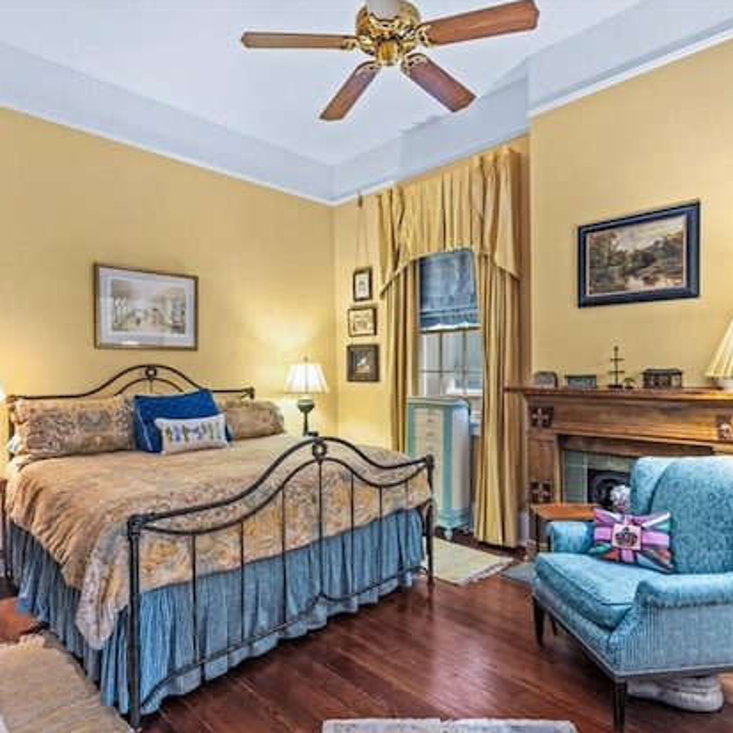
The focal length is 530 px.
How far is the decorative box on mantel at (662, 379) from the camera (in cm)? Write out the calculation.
Endpoints: (641, 378), (682, 378)
Actual span: about 24.9 cm
Span in the image = 682 - 641 = 41 px
Depth = focal length * actual span / span in the image = 530 * 24.9 / 41 = 321.9 cm
